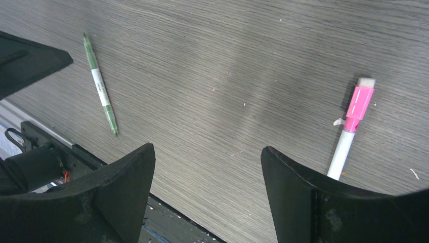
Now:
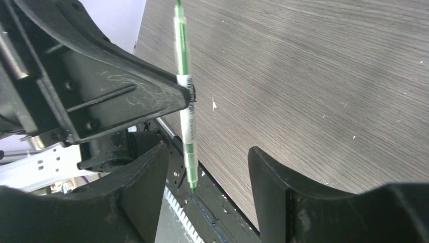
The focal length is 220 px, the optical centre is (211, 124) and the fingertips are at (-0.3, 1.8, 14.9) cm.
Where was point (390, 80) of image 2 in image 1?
[260, 42]
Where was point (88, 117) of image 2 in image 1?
out of view
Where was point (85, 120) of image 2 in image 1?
out of view
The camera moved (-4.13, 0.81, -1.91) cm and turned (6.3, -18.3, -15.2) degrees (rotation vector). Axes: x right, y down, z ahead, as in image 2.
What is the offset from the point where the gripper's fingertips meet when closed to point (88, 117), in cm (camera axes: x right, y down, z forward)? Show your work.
Same point in image 1: out of view, so can't triangulate
Depth ≈ 15.1 cm
Right of the camera ≈ -8.6 cm
Down from the camera ≈ -0.5 cm
From the fingertips = (right, down, depth) − fingertips = (-8.6, -0.5, 15.1) − (-0.3, 1.8, 14.9) = (-8.3, -2.3, 0.2) cm
Between the fingers? no
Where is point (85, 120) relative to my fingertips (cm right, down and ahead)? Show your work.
Same point in image 1: out of view, so can't triangulate
Depth ≈ 14.9 cm
Right of the camera ≈ -8.7 cm
Down from the camera ≈ -0.2 cm
From the fingertips = (right, down, depth) − fingertips = (-8.7, -0.2, 14.9) − (-0.3, 1.8, 14.9) = (-8.4, -2.0, 0.0) cm
Between the fingers? no
